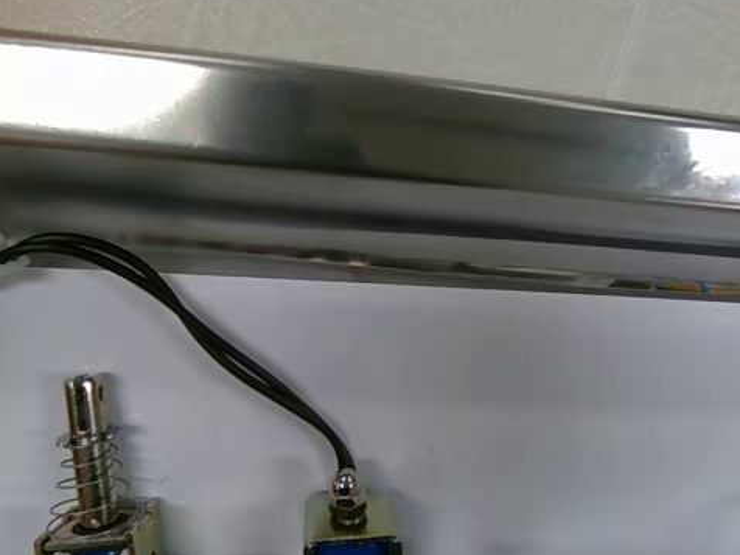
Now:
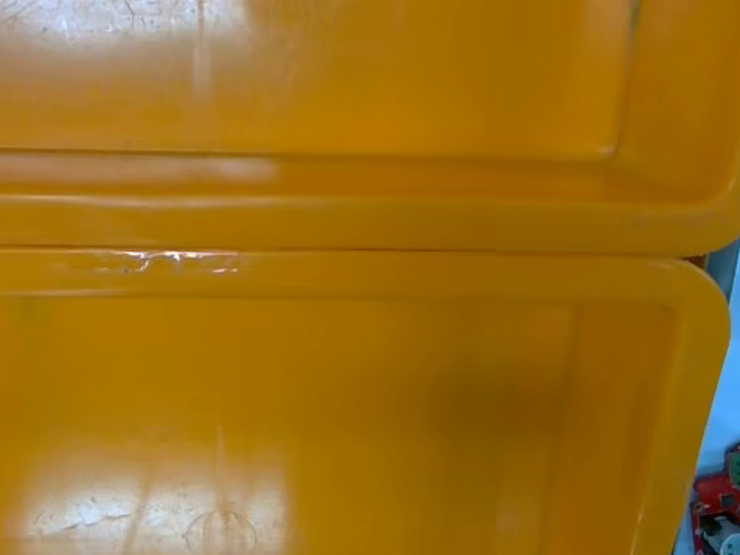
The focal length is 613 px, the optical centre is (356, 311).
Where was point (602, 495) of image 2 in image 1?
out of view
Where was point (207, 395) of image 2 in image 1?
out of view
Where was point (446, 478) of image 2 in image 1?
out of view
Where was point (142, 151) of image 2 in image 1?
out of view
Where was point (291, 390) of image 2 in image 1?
out of view
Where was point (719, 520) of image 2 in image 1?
out of view
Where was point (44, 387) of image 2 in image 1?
out of view
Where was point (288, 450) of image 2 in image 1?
out of view
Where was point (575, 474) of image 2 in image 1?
out of view
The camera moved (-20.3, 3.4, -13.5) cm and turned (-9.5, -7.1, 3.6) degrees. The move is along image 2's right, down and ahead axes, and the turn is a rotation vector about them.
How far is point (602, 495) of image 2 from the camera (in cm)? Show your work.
Same point in image 1: out of view, so can't triangulate
Depth: about 23.1 cm
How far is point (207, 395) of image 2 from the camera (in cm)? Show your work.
Same point in image 1: out of view, so can't triangulate
Depth: about 25.5 cm
